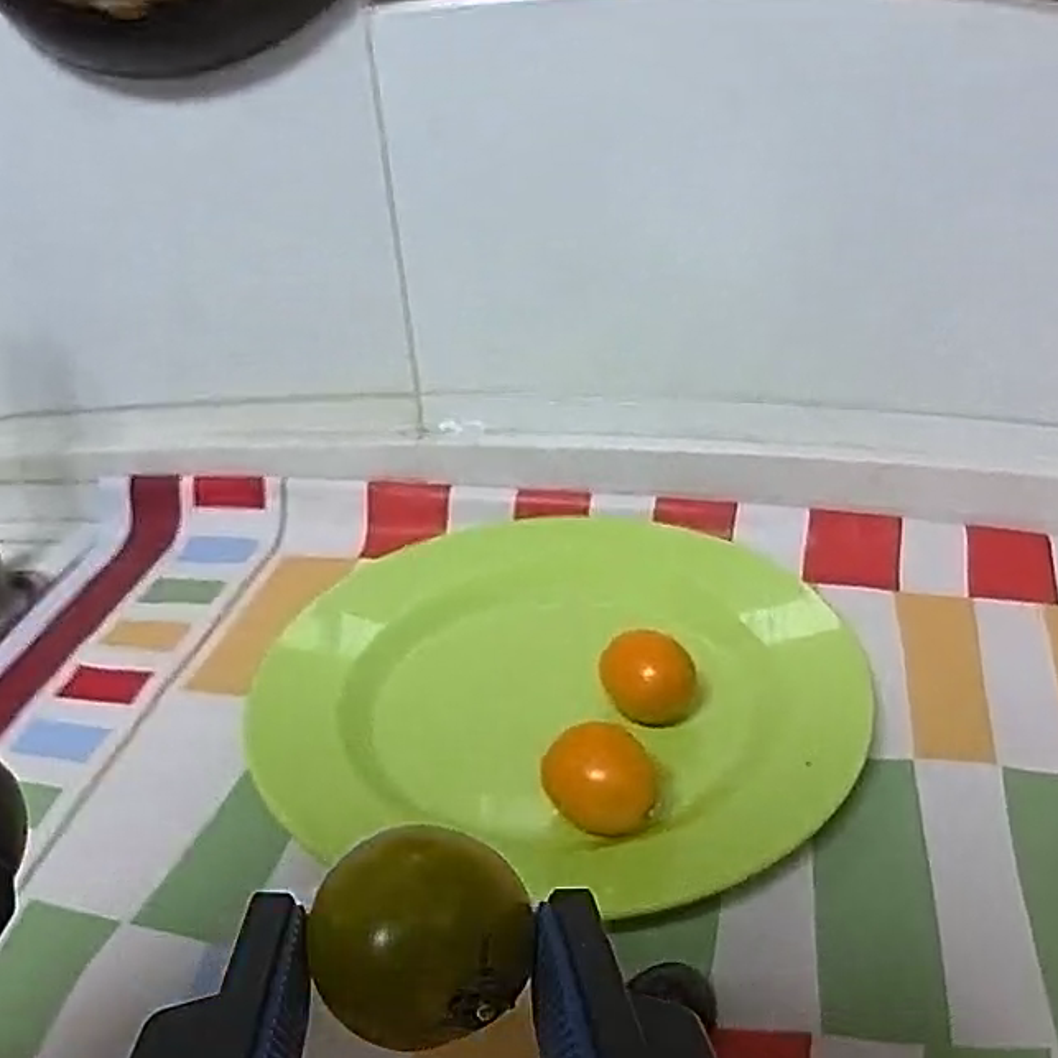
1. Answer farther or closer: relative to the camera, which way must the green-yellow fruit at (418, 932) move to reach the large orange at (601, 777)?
Farther.
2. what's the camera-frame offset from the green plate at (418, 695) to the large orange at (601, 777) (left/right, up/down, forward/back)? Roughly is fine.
Right 0.05 m; down 0.02 m; back 0.08 m.
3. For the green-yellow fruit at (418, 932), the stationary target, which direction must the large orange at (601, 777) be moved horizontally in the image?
Left.
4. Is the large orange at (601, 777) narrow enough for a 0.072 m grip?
Yes.
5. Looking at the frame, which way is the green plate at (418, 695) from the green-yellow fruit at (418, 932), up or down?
Up.
